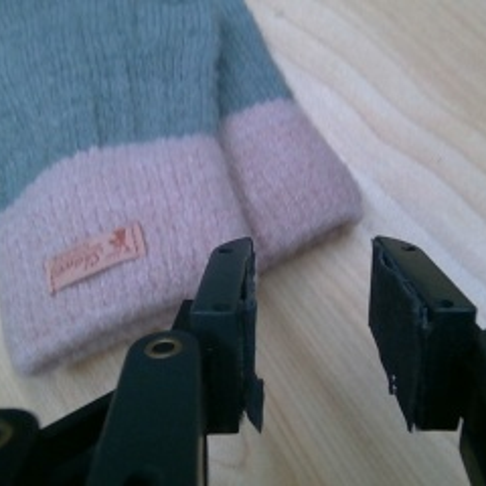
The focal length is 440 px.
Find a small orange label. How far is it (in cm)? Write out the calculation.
Location: (94, 256)
Opposite edges: (47, 275), (142, 235)
Size in the image = √((142 − 47)² + (275 − 235)²) = 103 px
True size ≈ 3.1 cm
Distance from the camera = focal length × true size ÷ size in the image = 440 × 3.1 ÷ 103 = 13.2 cm
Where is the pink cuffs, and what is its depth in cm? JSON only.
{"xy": [120, 152], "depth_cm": 14.4}
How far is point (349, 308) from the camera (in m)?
0.149
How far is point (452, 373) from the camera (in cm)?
7.4
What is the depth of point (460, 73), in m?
0.176
